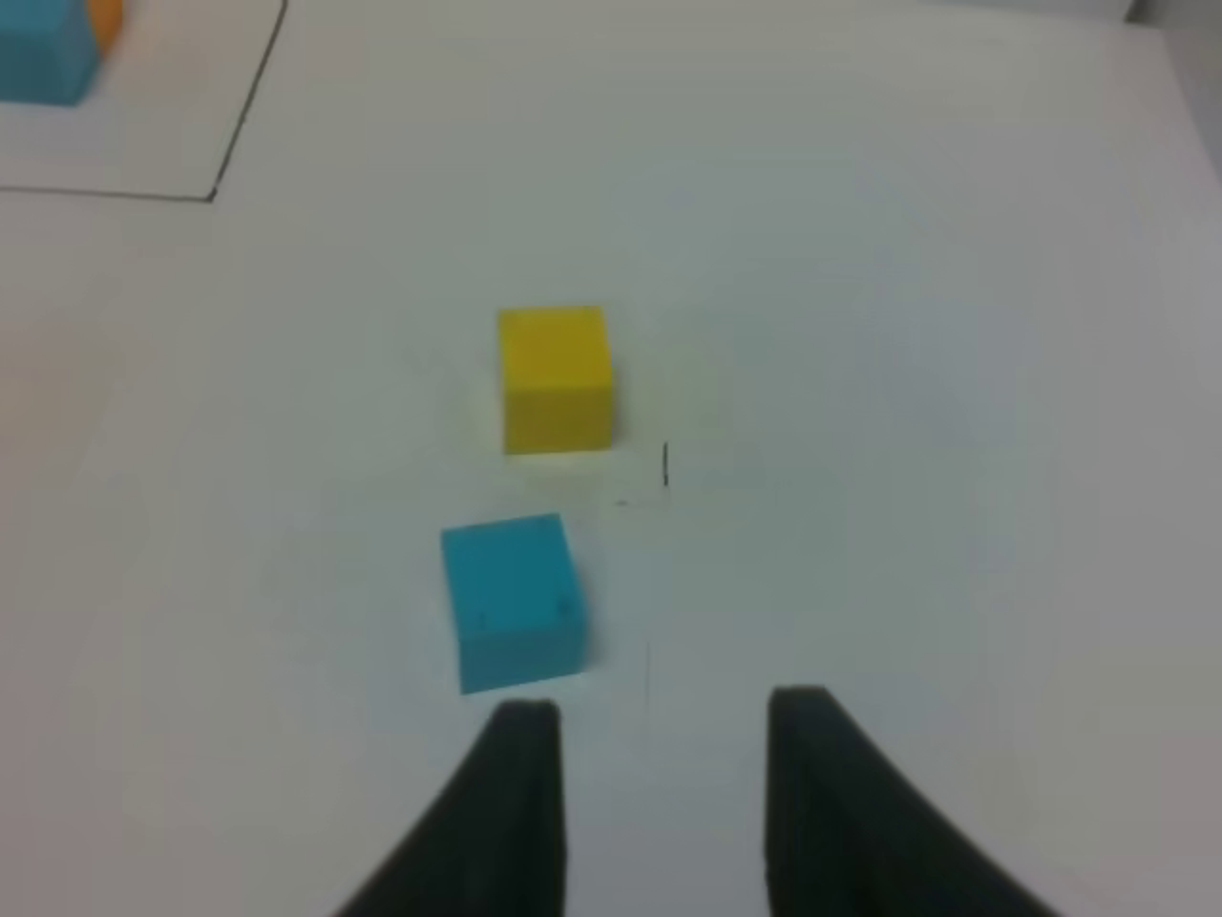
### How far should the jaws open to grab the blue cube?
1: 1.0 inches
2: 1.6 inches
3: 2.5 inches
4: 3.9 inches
2

